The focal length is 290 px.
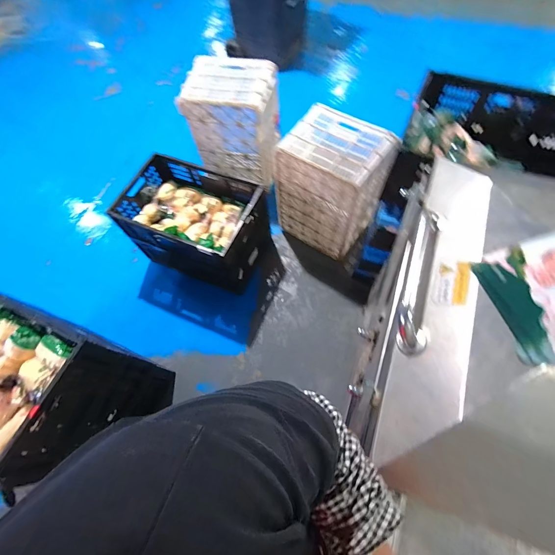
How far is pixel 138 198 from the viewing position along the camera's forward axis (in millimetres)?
1440

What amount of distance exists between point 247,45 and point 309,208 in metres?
1.765

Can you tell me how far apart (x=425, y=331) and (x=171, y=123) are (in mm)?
2656

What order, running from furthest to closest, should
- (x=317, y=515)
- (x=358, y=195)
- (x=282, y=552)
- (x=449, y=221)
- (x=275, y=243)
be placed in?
(x=275, y=243), (x=358, y=195), (x=449, y=221), (x=317, y=515), (x=282, y=552)

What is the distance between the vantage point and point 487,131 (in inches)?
40.53

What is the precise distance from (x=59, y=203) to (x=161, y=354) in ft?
5.137

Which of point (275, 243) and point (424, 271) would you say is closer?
point (424, 271)

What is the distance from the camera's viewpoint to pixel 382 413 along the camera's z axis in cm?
51.9

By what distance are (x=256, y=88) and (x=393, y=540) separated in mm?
1624

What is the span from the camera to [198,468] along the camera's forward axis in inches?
5.57

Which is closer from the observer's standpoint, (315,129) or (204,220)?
(315,129)

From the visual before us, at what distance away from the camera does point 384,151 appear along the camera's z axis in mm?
1158

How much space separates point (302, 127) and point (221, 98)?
0.418 meters

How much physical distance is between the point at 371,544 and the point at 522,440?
0.963ft

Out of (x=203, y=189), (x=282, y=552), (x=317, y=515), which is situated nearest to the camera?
(x=282, y=552)

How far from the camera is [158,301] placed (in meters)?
1.639

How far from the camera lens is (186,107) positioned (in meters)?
1.407

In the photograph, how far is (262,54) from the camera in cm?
230.5

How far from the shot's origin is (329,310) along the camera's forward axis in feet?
5.066

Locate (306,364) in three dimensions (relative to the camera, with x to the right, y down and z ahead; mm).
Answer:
(139, 418, 1410)

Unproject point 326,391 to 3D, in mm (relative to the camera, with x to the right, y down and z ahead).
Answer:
(228, 529, 1353)

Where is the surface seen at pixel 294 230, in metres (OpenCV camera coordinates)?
(0.100, -0.272, 1.678)

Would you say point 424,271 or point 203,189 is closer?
point 424,271
